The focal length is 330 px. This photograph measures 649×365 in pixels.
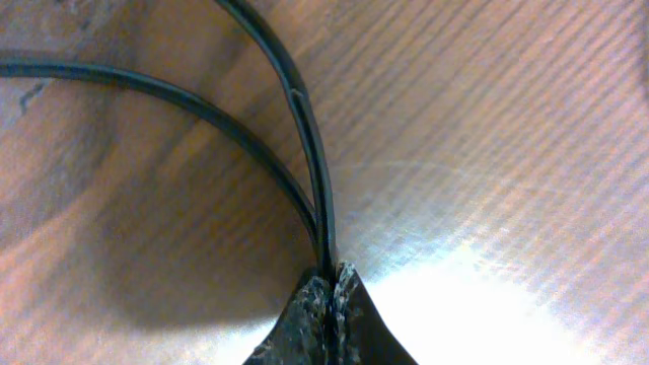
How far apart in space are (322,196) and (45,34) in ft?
0.28

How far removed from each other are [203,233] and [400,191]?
0.06 meters

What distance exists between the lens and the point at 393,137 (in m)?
0.10

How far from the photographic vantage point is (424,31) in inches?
3.74

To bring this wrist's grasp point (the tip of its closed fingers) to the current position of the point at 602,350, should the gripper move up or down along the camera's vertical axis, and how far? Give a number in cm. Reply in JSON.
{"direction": "down", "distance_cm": 2.5}

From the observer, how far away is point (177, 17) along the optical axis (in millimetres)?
88

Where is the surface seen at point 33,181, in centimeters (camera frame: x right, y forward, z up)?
(-8.0, 9.0, 0.0)

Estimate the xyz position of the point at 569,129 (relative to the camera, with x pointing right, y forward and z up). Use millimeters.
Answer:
(79, 104, 16)

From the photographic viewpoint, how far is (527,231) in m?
0.11

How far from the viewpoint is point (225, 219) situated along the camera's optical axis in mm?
97

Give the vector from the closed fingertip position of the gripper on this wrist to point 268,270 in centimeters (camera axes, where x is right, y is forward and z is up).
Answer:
(-1.6, 0.6, 0.8)

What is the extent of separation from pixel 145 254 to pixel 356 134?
0.07 m

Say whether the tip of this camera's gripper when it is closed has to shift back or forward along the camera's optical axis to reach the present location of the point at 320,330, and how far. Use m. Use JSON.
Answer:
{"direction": "back", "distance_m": 0.030}

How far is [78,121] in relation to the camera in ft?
0.29

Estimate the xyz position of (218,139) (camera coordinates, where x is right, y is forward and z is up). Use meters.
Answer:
(-0.029, 0.094, 0.012)

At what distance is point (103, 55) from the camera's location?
8.8 centimetres

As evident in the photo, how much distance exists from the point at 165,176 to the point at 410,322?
3.49 inches

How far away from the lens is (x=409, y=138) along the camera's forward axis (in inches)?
3.90

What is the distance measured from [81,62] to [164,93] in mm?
23

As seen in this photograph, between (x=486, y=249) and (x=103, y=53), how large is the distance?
0.13 metres

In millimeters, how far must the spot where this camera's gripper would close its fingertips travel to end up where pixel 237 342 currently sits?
31

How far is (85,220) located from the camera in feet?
0.30
